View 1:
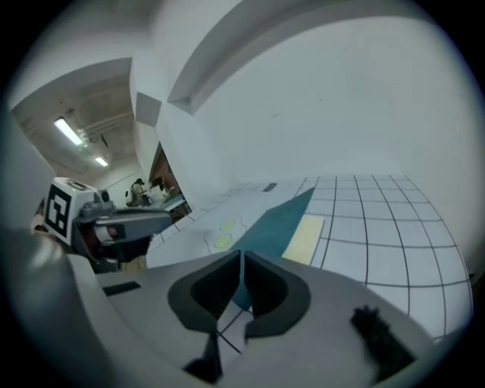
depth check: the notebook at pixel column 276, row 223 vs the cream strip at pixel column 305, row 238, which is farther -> notebook
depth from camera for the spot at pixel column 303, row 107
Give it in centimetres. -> 32.5
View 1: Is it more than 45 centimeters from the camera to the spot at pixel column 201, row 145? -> Yep
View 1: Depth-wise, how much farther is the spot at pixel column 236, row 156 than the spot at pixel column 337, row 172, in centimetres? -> 28.1
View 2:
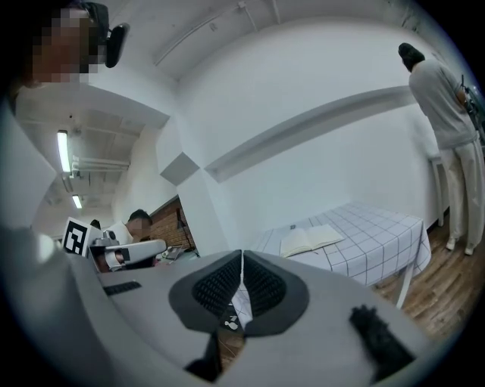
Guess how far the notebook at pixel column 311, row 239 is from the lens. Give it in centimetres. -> 46.1
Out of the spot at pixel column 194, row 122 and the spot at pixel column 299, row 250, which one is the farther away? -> spot at pixel column 194, row 122
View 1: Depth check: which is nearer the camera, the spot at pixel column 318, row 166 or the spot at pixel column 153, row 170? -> spot at pixel column 318, row 166
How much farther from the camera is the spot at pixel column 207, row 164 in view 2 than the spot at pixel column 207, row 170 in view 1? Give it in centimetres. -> 14.1
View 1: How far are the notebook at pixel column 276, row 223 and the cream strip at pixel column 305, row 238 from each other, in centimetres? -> 7.4
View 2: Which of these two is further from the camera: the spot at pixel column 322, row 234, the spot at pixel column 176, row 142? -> spot at pixel column 176, row 142
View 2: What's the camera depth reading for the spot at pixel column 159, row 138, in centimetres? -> 94.4
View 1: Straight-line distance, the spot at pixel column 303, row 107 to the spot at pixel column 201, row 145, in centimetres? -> 66.9
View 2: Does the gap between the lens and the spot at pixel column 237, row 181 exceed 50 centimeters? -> Yep
